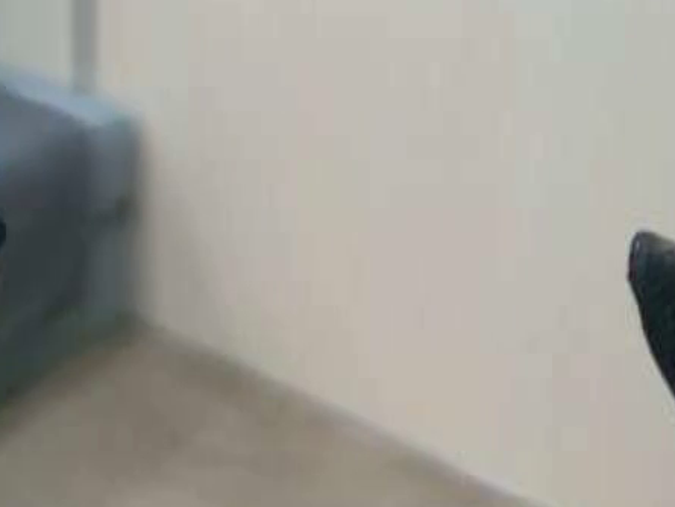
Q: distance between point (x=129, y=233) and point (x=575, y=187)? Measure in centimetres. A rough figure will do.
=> 72
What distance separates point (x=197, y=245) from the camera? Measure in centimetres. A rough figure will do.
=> 122
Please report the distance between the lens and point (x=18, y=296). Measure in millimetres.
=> 981
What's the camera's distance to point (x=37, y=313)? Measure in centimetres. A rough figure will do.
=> 103
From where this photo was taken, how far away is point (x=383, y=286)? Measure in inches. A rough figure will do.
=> 43
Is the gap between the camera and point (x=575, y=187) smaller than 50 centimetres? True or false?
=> false
